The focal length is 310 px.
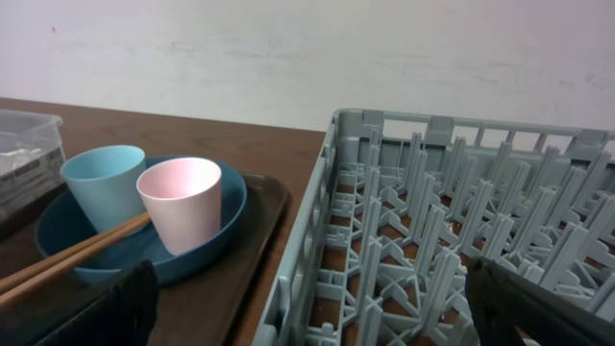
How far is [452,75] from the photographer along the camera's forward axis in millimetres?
529

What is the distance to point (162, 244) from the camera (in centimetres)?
33.4

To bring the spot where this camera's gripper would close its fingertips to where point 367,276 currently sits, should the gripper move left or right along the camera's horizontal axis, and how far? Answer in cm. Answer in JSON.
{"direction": "right", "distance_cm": 4.7}

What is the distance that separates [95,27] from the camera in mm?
632

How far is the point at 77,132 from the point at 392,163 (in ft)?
1.948

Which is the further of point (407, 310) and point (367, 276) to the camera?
point (407, 310)

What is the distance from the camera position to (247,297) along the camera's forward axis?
0.290 m

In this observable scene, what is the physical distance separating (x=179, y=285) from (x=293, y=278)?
0.157 m

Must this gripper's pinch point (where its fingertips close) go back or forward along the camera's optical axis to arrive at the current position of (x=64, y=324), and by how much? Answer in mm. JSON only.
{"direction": "back", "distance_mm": 34}

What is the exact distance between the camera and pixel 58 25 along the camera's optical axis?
0.648 meters

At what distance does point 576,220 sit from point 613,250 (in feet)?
0.146

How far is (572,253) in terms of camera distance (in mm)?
250

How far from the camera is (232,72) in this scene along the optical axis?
0.613 m

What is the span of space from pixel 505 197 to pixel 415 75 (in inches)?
10.34

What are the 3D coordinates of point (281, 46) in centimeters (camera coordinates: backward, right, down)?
(-57.0, -4.3, -22.9)

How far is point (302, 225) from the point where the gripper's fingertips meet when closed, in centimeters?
12.9

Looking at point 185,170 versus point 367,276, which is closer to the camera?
point 367,276

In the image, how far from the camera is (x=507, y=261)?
30.2 centimetres

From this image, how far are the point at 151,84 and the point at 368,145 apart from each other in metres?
0.490

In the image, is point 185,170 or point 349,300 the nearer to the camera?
point 349,300

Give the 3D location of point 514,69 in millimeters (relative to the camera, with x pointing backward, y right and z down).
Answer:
(-504, 342, -166)

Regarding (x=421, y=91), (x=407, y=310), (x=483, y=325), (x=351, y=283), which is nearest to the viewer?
(x=483, y=325)

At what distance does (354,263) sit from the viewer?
1.028 ft

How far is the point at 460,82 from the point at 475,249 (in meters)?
0.324

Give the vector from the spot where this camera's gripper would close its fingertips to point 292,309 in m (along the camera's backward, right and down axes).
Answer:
(-0.108, -0.008, 0.055)

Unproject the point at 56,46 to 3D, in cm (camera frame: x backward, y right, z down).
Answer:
(-67.3, -54.1, -27.3)

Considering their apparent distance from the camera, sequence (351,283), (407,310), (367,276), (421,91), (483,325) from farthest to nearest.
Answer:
(421,91) → (351,283) → (407,310) → (367,276) → (483,325)
